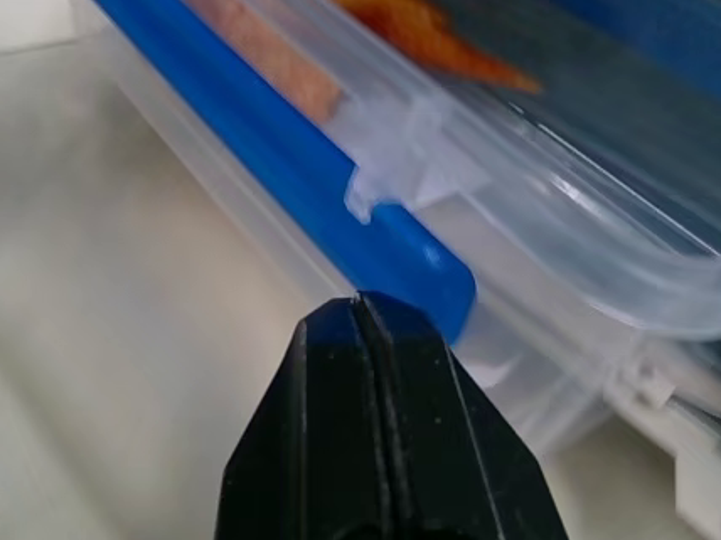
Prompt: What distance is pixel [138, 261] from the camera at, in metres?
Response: 0.222

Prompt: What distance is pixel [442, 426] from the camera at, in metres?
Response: 0.064

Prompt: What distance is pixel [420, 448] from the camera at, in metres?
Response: 0.062

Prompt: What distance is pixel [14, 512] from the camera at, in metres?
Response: 0.150

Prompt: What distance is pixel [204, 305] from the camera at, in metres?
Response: 0.213

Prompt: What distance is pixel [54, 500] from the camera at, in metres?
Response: 0.153

